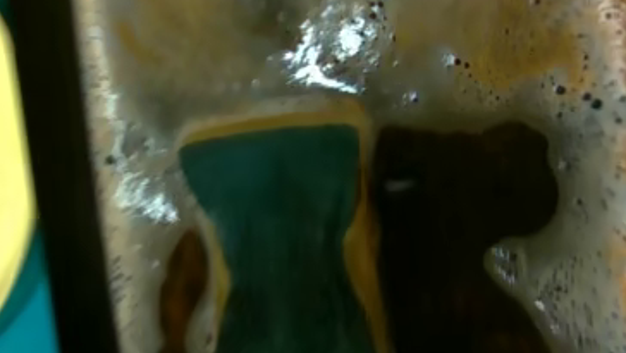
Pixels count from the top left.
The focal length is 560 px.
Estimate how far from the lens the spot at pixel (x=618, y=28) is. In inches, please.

It's roughly 6.9 in from the lens.

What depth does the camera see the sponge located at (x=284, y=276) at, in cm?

I'd say 16.5 cm.

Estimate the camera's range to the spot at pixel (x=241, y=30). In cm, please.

Around 18.0 cm.

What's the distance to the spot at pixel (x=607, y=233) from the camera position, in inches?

Its depth is about 7.2 in.

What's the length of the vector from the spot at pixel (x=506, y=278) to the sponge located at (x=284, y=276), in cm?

approx 7.3 cm

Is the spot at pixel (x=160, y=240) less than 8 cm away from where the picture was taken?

no

